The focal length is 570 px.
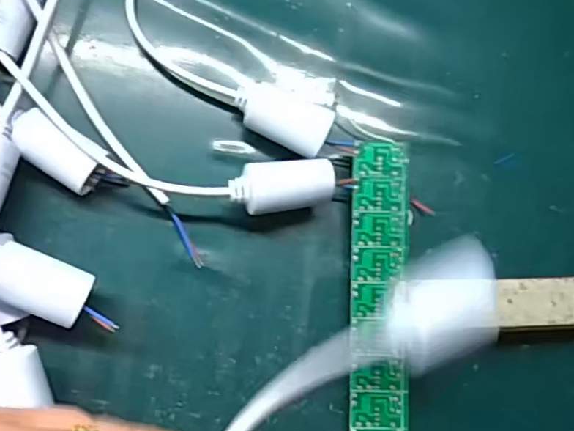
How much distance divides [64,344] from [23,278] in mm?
51

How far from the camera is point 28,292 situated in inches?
10.14

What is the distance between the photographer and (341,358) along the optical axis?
0.22 meters

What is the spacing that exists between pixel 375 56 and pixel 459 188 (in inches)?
3.57

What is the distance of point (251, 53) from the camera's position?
323mm

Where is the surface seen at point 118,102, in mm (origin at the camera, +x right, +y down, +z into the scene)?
(-90, -60, 306)

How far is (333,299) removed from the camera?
319 mm

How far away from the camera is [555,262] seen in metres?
0.33

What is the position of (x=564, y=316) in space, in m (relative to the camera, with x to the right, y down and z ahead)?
(0.149, 0.054, 0.312)

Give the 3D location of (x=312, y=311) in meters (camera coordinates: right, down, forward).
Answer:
(0.014, 0.053, 0.316)

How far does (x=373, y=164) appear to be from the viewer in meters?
0.31

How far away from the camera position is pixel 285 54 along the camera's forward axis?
32.7cm

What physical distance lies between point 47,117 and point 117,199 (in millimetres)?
53

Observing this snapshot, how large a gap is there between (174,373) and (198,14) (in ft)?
0.65

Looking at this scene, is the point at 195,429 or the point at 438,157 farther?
the point at 438,157

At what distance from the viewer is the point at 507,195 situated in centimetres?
34.1

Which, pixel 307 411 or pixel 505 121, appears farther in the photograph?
pixel 505 121

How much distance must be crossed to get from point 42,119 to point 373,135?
178 mm

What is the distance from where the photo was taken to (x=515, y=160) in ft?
1.12

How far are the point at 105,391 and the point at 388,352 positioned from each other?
0.15 metres
